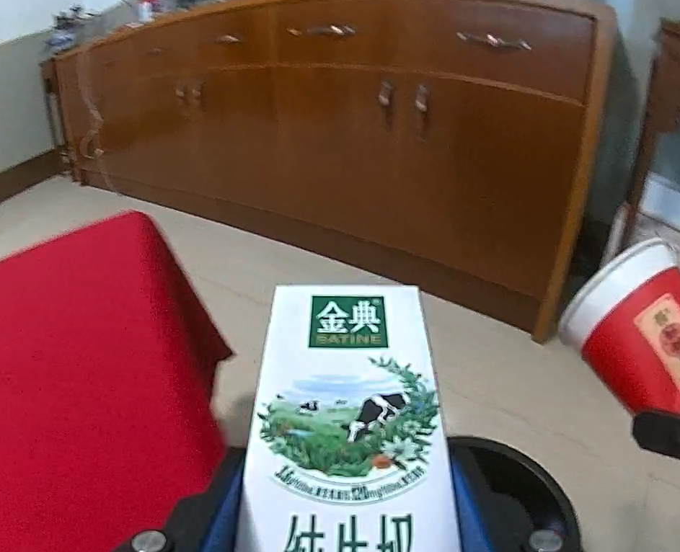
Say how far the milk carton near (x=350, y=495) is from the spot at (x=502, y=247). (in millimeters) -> 934mm
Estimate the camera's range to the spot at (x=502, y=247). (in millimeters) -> 944mm
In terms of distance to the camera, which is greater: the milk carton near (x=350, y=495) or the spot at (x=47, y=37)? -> The spot at (x=47, y=37)
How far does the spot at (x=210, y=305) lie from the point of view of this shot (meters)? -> 1.108m
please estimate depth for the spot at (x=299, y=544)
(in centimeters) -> 8.2cm
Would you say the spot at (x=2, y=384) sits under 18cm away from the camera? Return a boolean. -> False
